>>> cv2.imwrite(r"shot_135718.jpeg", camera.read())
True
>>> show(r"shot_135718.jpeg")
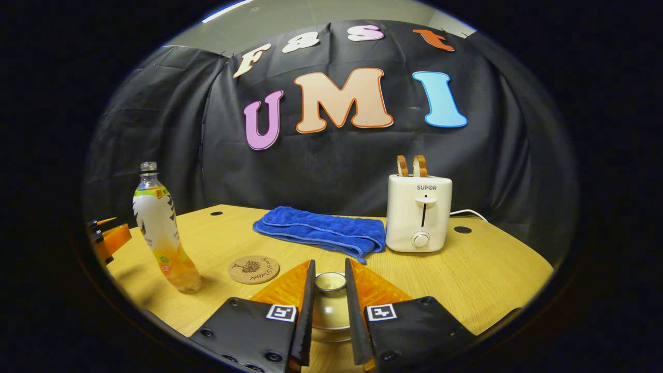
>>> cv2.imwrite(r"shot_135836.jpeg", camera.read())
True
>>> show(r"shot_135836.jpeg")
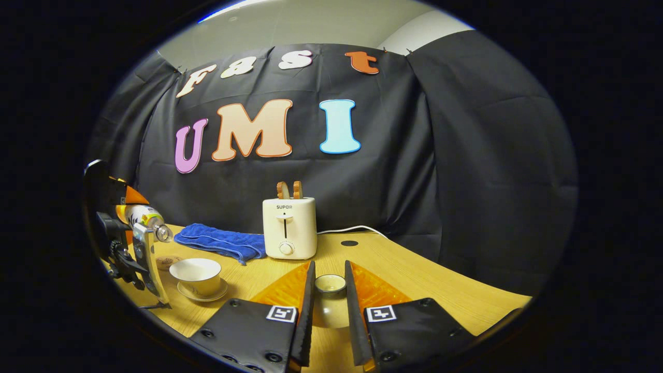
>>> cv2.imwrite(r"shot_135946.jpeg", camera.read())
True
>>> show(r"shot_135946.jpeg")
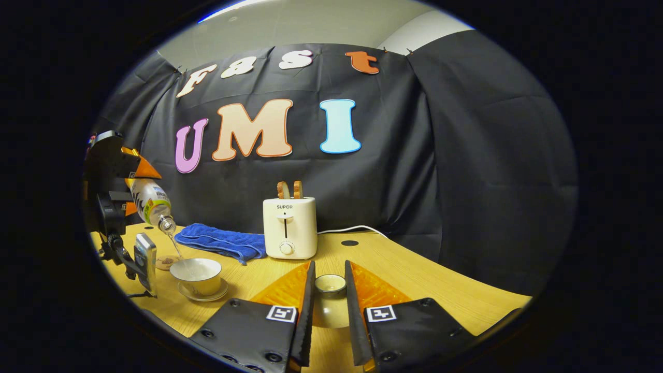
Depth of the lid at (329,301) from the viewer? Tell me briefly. Looks like 3.9 inches.
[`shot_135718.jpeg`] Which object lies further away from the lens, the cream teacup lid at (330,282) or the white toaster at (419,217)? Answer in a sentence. The white toaster sits farther back.
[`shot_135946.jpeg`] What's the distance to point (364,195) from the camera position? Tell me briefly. Close to 27.6 inches.
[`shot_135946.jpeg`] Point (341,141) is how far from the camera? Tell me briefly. Around 28.4 inches.
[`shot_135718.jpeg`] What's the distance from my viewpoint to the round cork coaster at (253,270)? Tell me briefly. 9.5 inches, roughly.
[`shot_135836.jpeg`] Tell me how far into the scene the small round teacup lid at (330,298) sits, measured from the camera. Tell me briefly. About 4.0 inches.
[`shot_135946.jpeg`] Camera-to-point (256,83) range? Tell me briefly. 26.8 inches or so.
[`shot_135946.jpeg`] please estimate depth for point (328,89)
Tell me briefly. Close to 28.8 inches.
